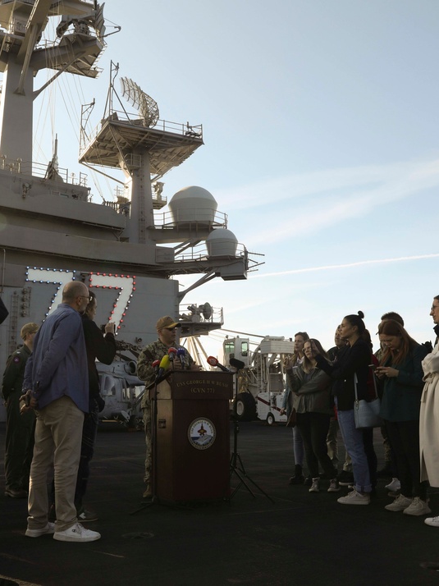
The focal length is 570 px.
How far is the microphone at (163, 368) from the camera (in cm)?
572.3
